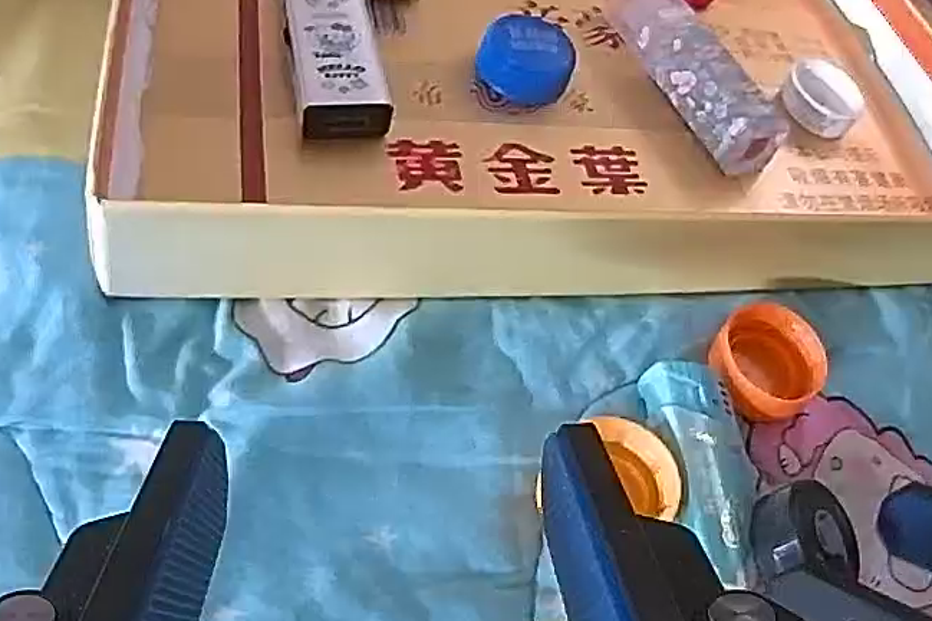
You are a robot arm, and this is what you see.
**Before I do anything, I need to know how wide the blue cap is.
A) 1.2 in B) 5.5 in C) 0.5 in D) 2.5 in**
A

